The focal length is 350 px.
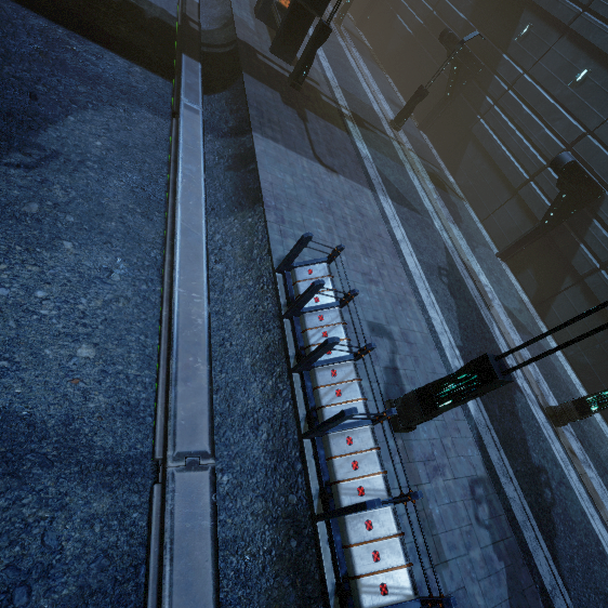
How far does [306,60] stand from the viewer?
14143mm

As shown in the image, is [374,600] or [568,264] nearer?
[374,600]

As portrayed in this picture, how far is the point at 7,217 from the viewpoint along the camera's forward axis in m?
6.39

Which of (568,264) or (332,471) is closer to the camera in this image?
(332,471)

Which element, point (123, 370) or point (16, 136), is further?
point (16, 136)

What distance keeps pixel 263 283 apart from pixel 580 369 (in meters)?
15.0

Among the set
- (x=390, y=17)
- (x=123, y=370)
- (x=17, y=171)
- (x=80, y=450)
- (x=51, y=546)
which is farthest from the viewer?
(x=390, y=17)

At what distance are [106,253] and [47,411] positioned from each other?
3220 millimetres

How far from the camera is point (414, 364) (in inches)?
341

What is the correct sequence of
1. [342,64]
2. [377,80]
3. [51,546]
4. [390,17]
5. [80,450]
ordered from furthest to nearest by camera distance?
1. [390,17]
2. [377,80]
3. [342,64]
4. [80,450]
5. [51,546]

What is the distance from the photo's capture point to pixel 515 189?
726 inches

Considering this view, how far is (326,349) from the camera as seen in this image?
5.80m

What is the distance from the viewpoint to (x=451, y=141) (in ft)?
75.3

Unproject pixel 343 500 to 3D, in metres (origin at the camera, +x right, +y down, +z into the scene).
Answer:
(0.61, 2.98, 5.12)

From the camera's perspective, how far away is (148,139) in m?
9.72

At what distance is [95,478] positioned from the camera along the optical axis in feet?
16.1

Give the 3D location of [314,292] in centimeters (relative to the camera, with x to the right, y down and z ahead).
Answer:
(20, -20, 646)

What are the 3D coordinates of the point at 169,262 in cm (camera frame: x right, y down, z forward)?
(-284, -87, 747)

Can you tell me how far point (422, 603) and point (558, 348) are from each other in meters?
3.92

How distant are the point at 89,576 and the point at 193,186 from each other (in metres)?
7.44

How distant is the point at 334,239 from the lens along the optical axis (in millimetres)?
9922

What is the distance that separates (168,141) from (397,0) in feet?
105

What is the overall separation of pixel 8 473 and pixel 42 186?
212 inches
